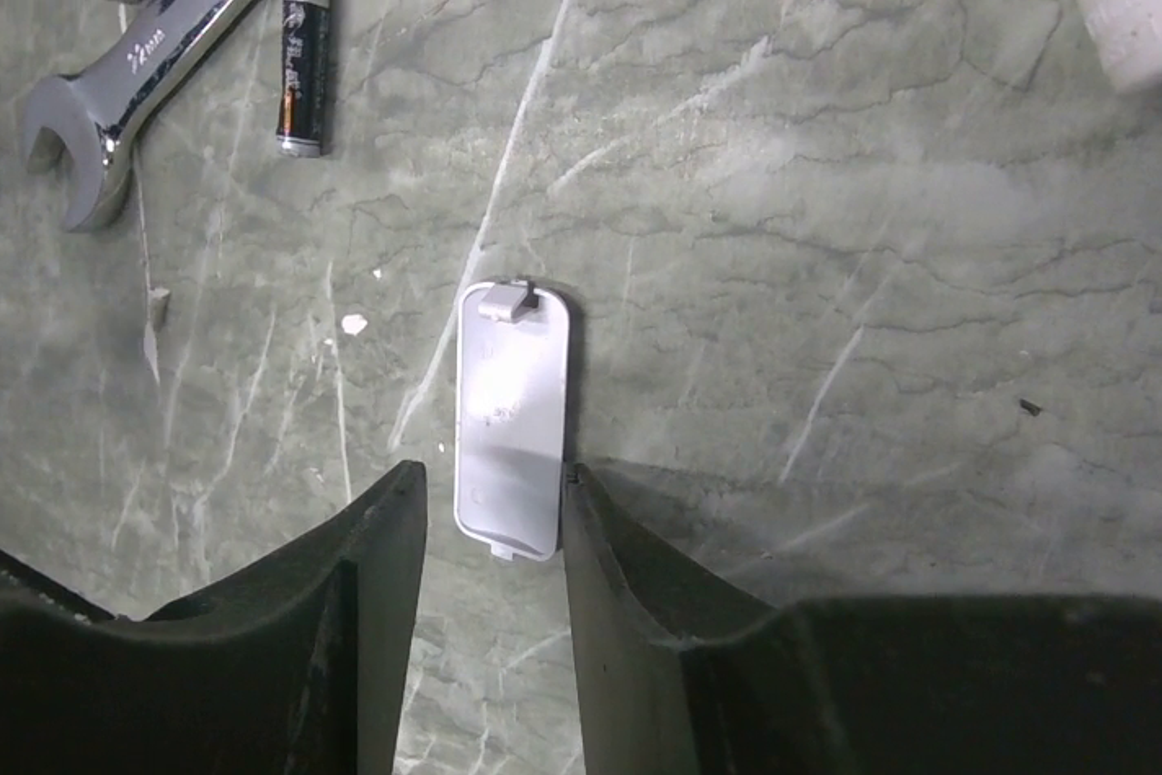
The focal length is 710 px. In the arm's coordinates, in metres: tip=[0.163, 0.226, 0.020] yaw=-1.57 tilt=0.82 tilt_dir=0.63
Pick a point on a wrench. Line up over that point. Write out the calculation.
Wrench: pixel (90, 108)
Where the gripper would land: (514, 463)
Error right in the picture: about -0.137 m
Error up in the picture: about 0.083 m
Picture right, in the arm's axes = (cos(yaw), sin(yaw)) = (cos(-1.57), sin(-1.57)) = (0.001, -1.000)
Picture up, in the arm's axes = (-sin(yaw), cos(yaw)) = (1.000, 0.001)
Move = error right * picture right + error up * picture up = -0.137 * (0.001, -1.000) + 0.083 * (1.000, 0.001) = (0.083, 0.137) m
New position = tip + move = (0.163, 0.226) + (0.083, 0.137) = (0.246, 0.363) m
Length of the move = sqrt(0.083^2 + 0.137^2) = 0.160 m
Lined up before moving (within 0.02 m)? 0.160 >= 0.02, so no
